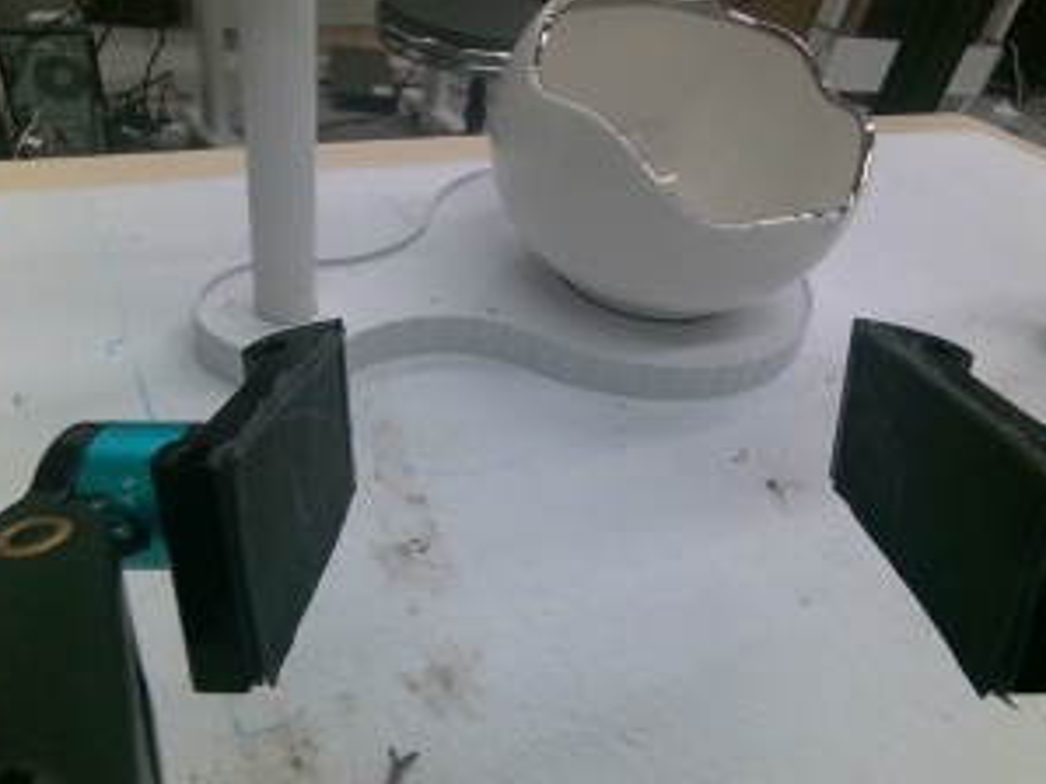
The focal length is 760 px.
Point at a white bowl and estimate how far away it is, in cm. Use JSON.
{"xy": [680, 145], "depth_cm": 33.2}
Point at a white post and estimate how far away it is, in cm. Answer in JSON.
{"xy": [274, 22], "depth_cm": 19.7}
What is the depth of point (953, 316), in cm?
36.1
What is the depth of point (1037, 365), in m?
0.337
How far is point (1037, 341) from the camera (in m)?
0.355
